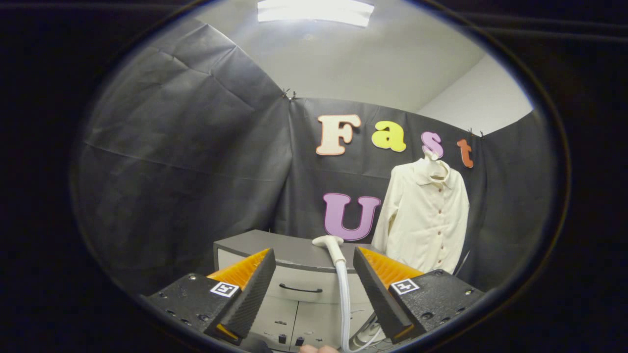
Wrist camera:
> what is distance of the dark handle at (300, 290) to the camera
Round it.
30 cm.
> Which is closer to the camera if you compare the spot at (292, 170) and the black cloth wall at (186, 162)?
The black cloth wall at (186, 162).
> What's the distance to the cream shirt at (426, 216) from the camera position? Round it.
48 cm.
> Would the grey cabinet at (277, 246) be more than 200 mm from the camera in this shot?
Yes.
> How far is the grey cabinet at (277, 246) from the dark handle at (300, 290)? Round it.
19 cm.
